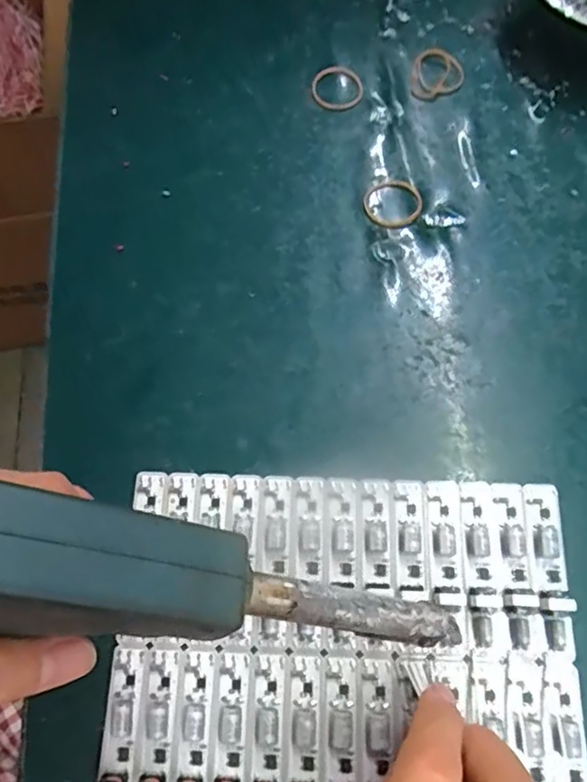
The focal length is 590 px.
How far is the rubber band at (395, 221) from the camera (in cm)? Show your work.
Edge pixels: (362, 204), (423, 204)
Actual size: about 3.3 cm
Size in pixels = 423 - 362 = 61 px
Depth = focal length * actual size / size in pixels = 590 * 3.3 / 61 = 31.9 cm
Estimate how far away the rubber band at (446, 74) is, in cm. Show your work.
Edge pixels: (410, 74), (464, 74)
Actual size: about 3.2 cm
Size in pixels = 464 - 410 = 54 px
Depth = focal length * actual size / size in pixels = 590 * 3.2 / 54 = 35.0 cm
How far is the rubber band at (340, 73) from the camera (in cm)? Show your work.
Edge pixels: (310, 88), (363, 88)
Actual size: about 3.1 cm
Size in pixels = 363 - 310 = 53 px
Depth = focal length * actual size / size in pixels = 590 * 3.1 / 53 = 34.5 cm
